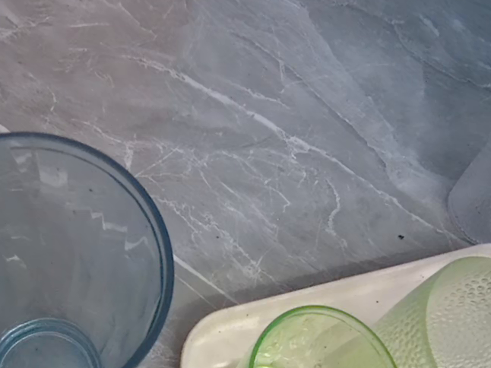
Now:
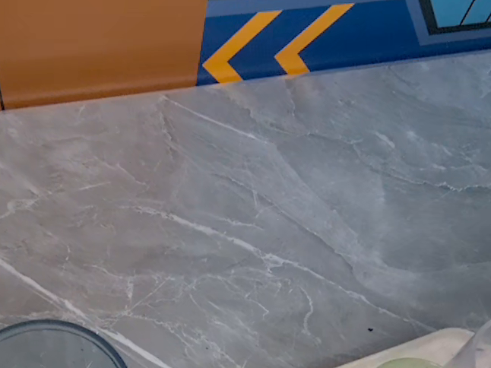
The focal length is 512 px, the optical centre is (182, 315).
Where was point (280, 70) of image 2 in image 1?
out of view
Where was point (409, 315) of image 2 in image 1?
[443, 226]
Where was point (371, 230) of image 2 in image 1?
[408, 125]
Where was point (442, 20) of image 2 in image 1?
out of view
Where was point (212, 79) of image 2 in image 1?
out of view
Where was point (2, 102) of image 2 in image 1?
out of view
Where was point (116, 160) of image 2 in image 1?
out of view
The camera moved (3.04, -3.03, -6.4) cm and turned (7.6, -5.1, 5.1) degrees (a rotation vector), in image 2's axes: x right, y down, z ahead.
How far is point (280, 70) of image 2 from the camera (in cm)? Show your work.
In image 1: out of view, so can't triangulate
Estimated depth ~ 57.3 cm
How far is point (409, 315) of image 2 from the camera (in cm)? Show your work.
In image 1: (443, 226)
Lens distortion: small, but non-square pixels can throw off triangulation
Estimated depth ~ 42.7 cm
